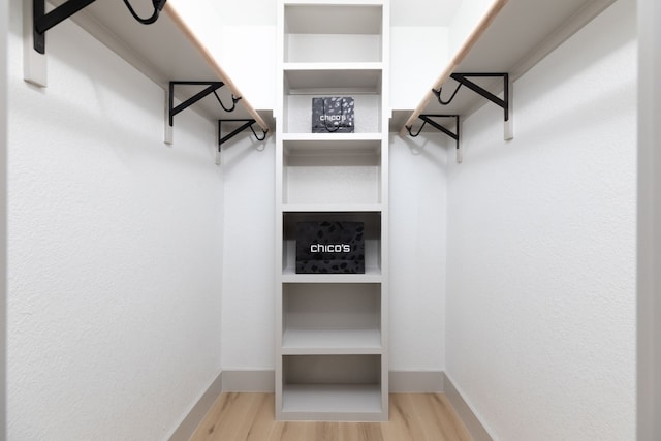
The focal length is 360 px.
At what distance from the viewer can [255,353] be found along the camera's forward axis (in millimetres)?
1974

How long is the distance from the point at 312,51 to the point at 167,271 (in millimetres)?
1353

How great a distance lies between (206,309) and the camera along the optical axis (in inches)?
68.2

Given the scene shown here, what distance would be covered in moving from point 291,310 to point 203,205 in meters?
0.75

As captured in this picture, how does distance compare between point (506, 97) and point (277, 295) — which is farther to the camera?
point (277, 295)

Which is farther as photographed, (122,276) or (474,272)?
(474,272)

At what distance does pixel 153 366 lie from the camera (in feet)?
3.95

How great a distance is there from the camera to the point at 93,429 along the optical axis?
0.91 metres

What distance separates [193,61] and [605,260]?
49.4 inches

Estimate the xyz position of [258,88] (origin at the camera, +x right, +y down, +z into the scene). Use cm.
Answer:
(-38, -70, 189)

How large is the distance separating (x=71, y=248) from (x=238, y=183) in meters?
1.18

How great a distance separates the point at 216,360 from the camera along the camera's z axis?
1.89 m

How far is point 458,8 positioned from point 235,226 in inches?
62.7

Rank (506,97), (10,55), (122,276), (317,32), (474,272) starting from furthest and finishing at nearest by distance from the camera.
(317,32), (474,272), (506,97), (122,276), (10,55)

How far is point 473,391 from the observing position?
60.8 inches

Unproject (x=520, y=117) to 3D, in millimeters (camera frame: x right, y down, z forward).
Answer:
(621, -338, 1164)

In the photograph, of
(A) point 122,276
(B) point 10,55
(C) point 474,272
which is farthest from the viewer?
(C) point 474,272

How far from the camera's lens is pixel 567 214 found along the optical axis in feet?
2.97

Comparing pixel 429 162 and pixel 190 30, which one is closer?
pixel 190 30

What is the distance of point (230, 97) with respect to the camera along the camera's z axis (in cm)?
154

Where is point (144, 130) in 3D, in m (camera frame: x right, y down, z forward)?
(-0.60, -0.29, 1.15)

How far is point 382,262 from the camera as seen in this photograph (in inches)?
65.9

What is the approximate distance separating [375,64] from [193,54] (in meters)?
0.88
